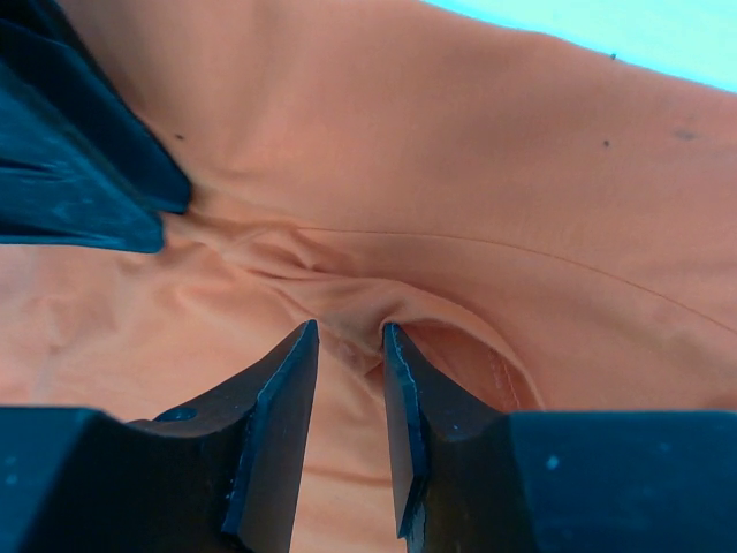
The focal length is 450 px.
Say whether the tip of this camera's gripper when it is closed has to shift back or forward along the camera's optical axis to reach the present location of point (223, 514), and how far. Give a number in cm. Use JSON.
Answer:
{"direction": "back", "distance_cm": 8.9}

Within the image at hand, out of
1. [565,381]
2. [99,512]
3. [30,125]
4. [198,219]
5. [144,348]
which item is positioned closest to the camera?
[99,512]

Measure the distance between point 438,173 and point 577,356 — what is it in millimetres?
76

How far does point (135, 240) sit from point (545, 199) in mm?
135

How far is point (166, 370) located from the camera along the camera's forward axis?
0.690 feet

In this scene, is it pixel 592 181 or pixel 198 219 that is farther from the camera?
pixel 198 219

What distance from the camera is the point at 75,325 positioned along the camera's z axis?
21.8cm

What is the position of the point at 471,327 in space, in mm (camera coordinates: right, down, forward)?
(35, 15, 154)

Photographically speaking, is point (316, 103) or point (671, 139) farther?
point (316, 103)

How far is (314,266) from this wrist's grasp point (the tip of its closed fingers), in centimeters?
3.4

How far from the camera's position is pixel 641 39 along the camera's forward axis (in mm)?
122

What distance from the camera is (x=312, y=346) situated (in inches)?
5.19

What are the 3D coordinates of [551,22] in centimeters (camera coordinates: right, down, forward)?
(5.2, -7.5, 12.8)

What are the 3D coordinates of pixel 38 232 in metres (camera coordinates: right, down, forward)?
(-0.105, -0.016, 0.142)

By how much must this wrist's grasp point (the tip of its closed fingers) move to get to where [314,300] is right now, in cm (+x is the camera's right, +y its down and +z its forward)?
(-1.4, -1.0, 2.0)

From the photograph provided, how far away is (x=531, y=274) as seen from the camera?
0.14m

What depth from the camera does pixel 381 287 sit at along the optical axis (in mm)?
161

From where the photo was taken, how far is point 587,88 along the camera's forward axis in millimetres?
129

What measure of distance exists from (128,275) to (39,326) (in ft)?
0.22

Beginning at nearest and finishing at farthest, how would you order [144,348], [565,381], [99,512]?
[99,512] < [565,381] < [144,348]

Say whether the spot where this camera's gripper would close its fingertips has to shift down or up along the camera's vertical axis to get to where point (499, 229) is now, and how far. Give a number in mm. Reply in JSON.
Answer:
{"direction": "up", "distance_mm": 34}

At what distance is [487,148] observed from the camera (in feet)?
0.46

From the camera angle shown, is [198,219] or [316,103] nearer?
[316,103]

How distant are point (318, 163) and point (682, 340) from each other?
0.13 metres

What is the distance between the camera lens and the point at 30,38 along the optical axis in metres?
0.14

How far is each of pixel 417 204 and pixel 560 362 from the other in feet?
0.23

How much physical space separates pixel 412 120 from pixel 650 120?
69 mm
